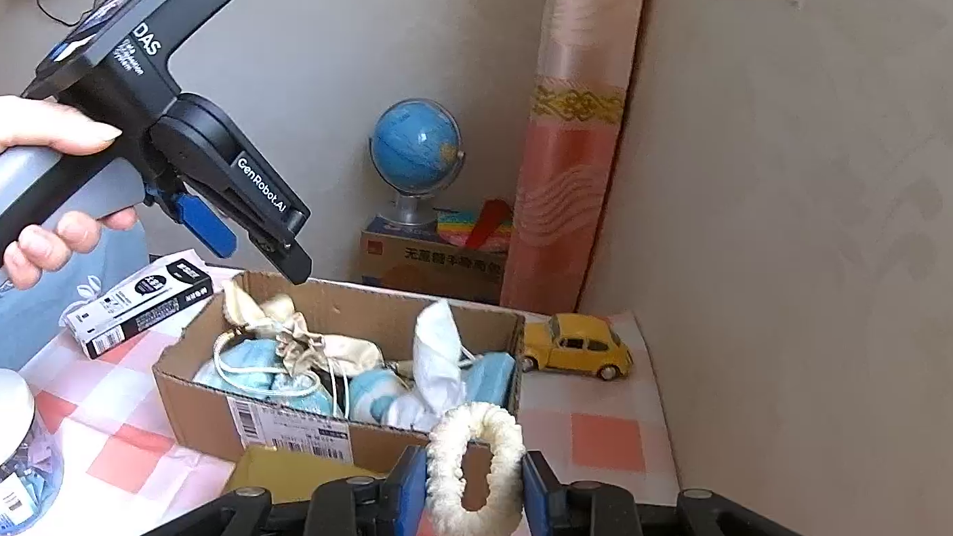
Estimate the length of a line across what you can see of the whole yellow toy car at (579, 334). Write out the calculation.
Actual span ≈ 5.1 cm
Edge pixels: (575, 371), (582, 314)
Span in pixels = √((582 − 575)² + (371 − 314)²) = 57 px
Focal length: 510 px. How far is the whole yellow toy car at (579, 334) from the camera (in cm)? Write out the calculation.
Depth = focal length × actual span / span in pixels = 510 × 5.1 / 57 = 45.6 cm
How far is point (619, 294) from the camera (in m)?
0.651
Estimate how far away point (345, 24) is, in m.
1.024
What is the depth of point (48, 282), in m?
0.607
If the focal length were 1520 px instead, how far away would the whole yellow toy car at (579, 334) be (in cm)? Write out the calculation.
Depth = focal length × actual span / span in pixels = 1520 × 5.1 / 57 = 136.0 cm
